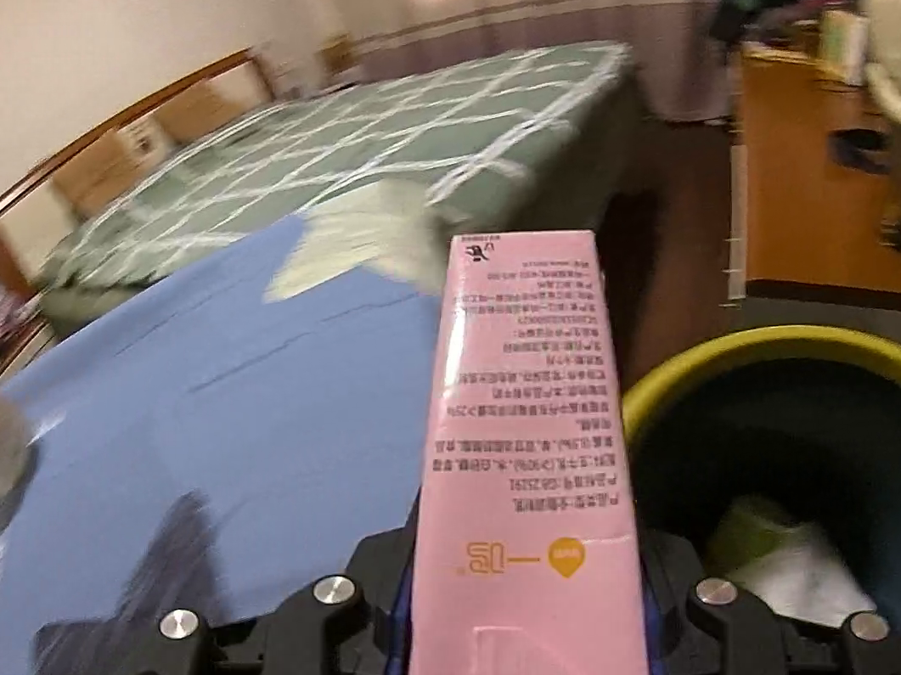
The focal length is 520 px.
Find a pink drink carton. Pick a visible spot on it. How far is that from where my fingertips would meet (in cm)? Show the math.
Where the fingertips would meet: pixel (526, 508), depth ≈ 12.9 cm
Pink drink carton: pixel (529, 487), depth ≈ 9.3 cm
Forward = object depth - fingertip depth = 9.3 - 12.9 = -3.6 cm
Right of the fingertips ≈ 0.0 cm
Down from the fingertips ≈ -1.4 cm
Total distance = √(forward² + right² + down²) = √((-3.6)² + 0.0² + (-1.4)²) = 3.9 cm
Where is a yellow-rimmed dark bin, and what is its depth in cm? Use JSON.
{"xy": [835, 350], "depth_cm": 26.5}
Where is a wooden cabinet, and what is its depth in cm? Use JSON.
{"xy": [801, 205], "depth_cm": 62.4}
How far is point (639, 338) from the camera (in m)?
1.534
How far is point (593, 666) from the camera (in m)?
0.071
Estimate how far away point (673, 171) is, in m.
2.322
